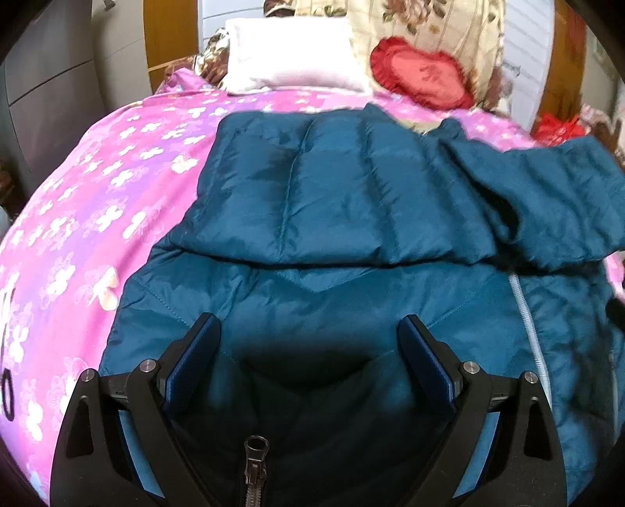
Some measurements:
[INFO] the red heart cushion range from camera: 65 cm
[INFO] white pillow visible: 1
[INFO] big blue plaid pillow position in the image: Not in this picture
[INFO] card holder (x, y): Not in the image
